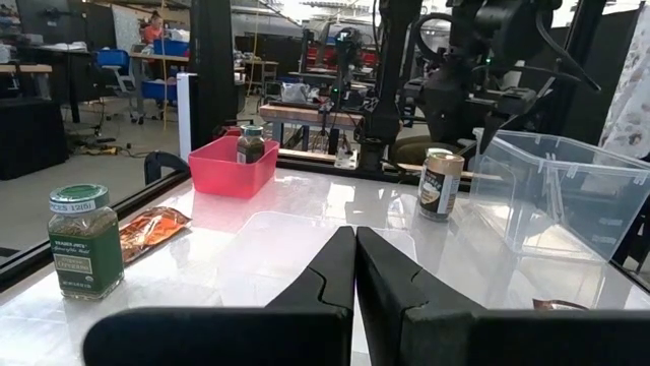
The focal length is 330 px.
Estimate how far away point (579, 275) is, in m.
0.45
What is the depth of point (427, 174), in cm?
57.9
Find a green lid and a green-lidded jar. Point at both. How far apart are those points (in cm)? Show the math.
Green lid: at (77, 198), depth: about 29.0 cm
Green-lidded jar: at (82, 227), depth: about 29.7 cm
Offset across the image: about 2.6 cm
Depth offset = 29.7 - 29.0 = 0.7 cm
Total distance = sqrt(offset across the image^2 + depth offset^2) = sqrt(2.6^2 + 0.7^2) = 2.7 cm
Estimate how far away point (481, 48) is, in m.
0.44
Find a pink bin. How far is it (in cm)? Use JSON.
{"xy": [221, 177], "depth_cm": 58.2}
